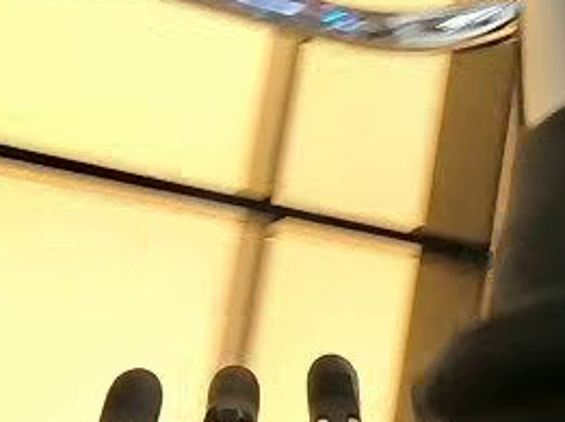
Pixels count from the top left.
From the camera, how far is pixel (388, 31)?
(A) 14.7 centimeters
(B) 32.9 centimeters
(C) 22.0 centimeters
(B) 32.9 centimeters
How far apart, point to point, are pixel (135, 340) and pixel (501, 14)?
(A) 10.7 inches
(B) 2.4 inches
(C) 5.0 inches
(A) 10.7 inches
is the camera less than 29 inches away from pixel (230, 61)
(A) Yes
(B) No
(A) Yes
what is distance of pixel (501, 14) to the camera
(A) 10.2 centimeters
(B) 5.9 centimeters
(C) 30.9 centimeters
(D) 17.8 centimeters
(C) 30.9 centimeters
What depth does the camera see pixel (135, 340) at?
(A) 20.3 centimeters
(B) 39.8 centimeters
(B) 39.8 centimeters
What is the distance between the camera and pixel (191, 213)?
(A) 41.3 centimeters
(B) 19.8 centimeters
(A) 41.3 centimeters
